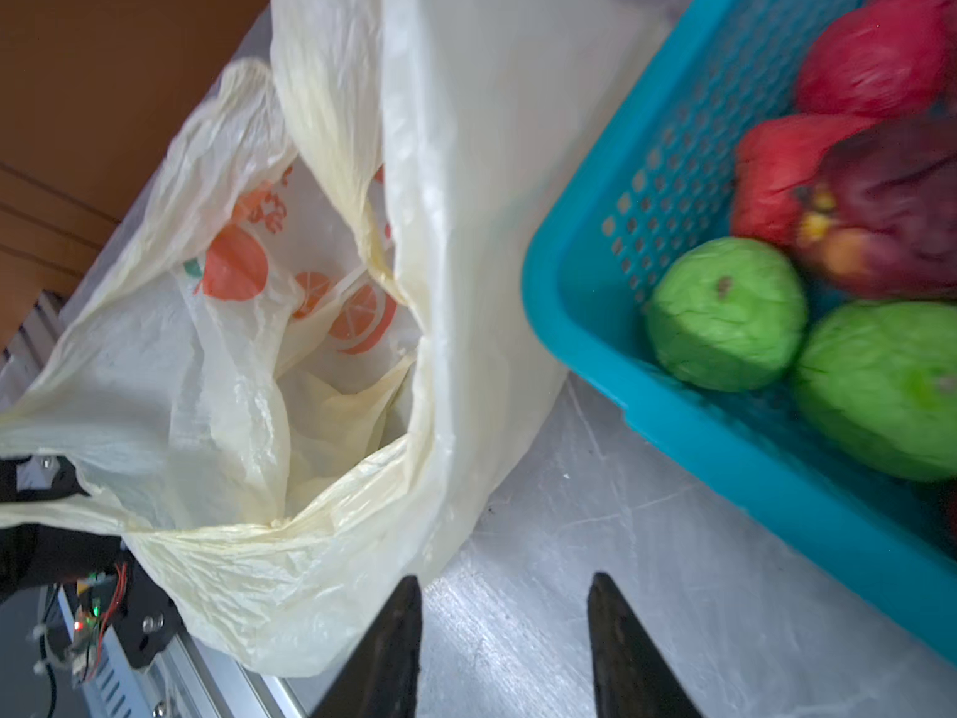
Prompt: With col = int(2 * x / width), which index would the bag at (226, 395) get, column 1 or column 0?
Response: column 0

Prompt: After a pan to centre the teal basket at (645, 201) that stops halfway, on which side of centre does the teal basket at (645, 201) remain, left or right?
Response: right

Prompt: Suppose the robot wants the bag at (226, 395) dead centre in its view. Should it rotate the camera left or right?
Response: left

